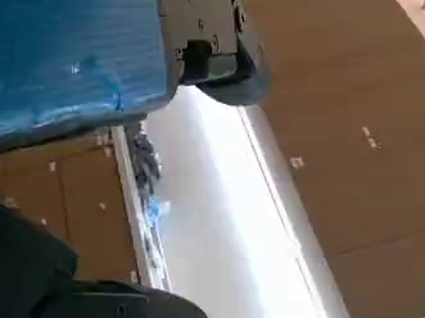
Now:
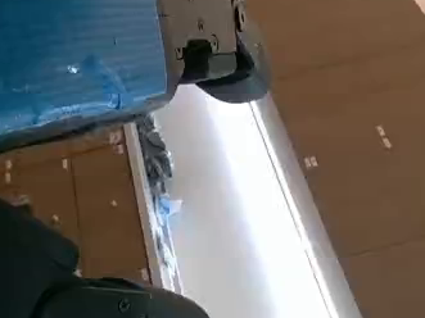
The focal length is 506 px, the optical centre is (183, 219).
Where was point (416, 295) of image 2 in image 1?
[403, 293]
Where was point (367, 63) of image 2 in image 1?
[352, 64]
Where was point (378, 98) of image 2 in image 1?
[363, 98]
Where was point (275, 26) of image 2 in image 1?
[261, 27]
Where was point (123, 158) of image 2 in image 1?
[112, 161]
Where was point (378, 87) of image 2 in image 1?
[363, 88]
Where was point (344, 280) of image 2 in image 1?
[332, 279]
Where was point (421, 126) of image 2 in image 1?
[406, 125]
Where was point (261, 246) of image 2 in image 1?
[249, 247]
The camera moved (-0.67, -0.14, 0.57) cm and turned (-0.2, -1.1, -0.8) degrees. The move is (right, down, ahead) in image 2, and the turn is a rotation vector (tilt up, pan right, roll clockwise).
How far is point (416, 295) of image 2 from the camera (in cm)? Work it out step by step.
Match in image 1: (403, 293)
Lens distortion: small
Corrected for the turn = (403, 293) rotated by (0.2, 1.1, 0.8) degrees = (413, 295)
Parallax in x = 413 − 416 = -3 px, too small to triangulate
Estimated depth ≈ 179.4 cm
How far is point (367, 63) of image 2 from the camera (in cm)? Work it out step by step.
Match in image 1: (352, 64)
Lens distortion: small
Corrected for the turn = (352, 64) rotated by (0.2, 1.1, 0.8) degrees = (365, 63)
Parallax in x = 365 − 367 = -2 px, too small to triangulate
Estimated depth ≈ 239.4 cm
